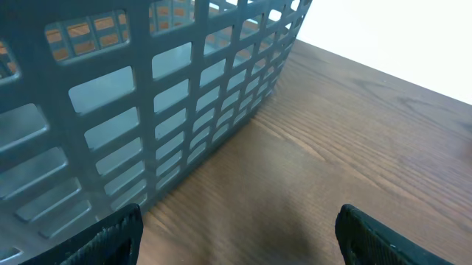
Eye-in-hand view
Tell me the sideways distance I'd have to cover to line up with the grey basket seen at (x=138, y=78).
Should be 44 mm left.

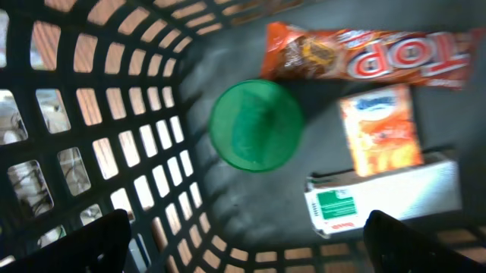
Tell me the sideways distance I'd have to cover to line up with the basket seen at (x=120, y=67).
Should be 86 mm left.

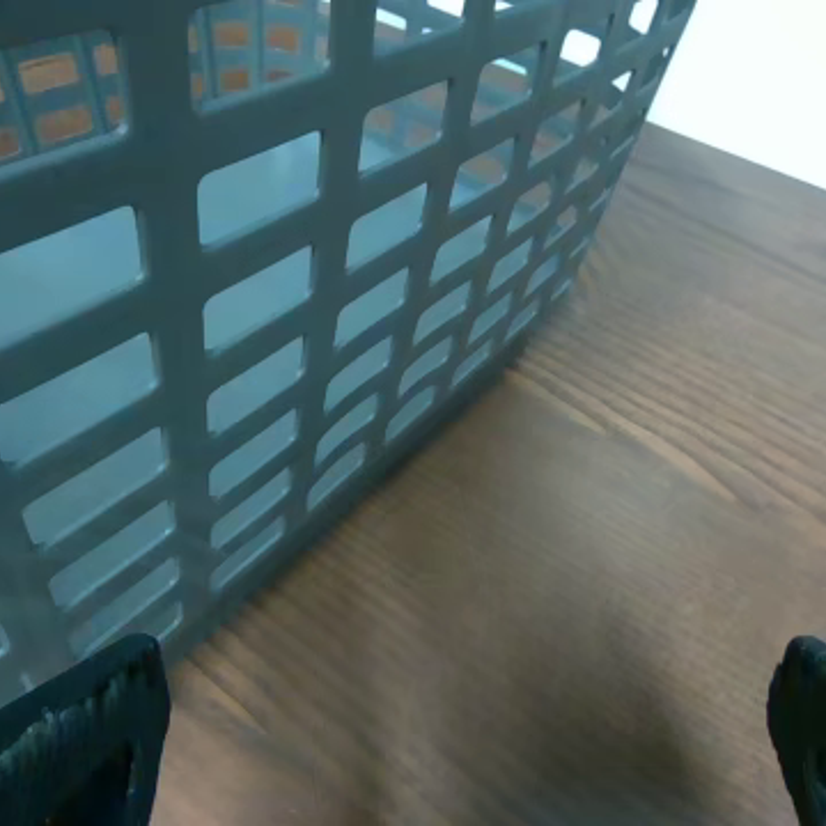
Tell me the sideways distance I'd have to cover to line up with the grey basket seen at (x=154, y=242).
Should be 44 mm left.

